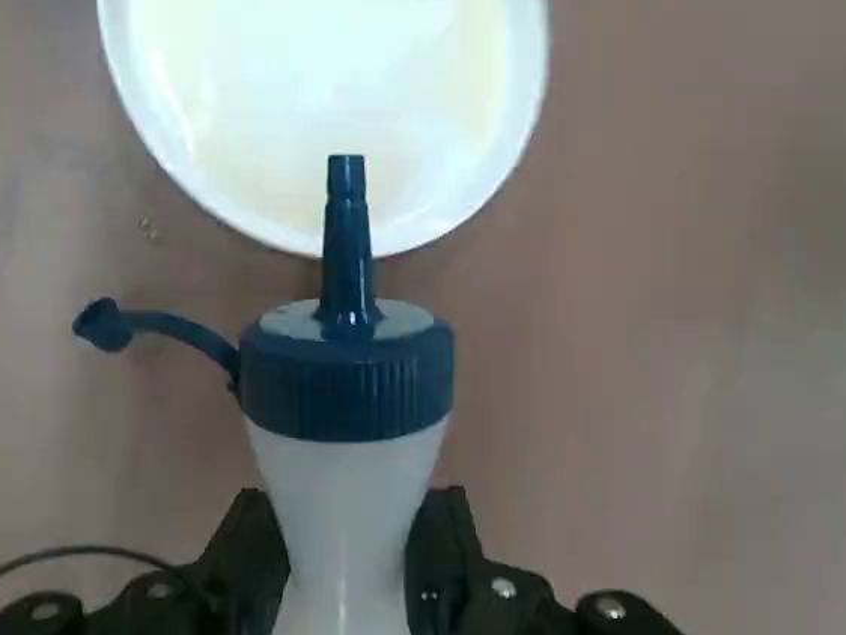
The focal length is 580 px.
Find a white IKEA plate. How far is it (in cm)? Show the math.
Location: (256, 68)
Edges: (127, 109), (538, 109)
Apparent size = 538 − 127 = 411 px
Physical size ≈ 17.4 cm
Depth = focal length × physical size / apparent size = 580 × 17.4 / 411 = 24.6 cm
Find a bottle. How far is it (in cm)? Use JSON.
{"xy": [340, 375], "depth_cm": 10.4}
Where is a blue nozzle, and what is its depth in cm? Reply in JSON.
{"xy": [349, 312], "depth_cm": 11.7}
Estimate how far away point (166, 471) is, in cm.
25.6
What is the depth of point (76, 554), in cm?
24.9
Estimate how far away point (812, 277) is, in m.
0.369
